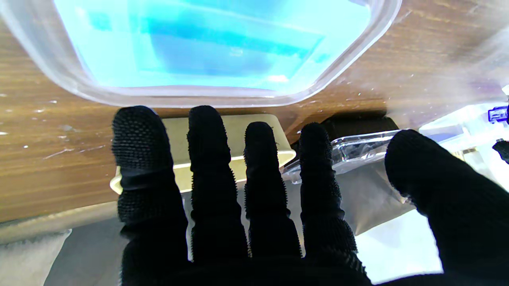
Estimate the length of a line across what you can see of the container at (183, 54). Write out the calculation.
Physical size ≈ 19.0 cm
Edge pixels: (28, 53), (362, 53)
Size in the image = 362 − 28 = 334 px
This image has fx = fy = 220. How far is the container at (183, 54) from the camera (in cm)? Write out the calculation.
Depth = focal length × physical size ÷ size in the image = 220 × 19.0 ÷ 334 = 12.5 cm
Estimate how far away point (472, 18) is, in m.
0.152
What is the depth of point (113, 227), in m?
0.429
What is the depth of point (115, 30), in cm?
9.5
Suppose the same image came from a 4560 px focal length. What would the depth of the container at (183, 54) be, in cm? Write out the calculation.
Depth = focal length × physical size ÷ size in the image = 4560 × 19.0 ÷ 334 = 259.4 cm
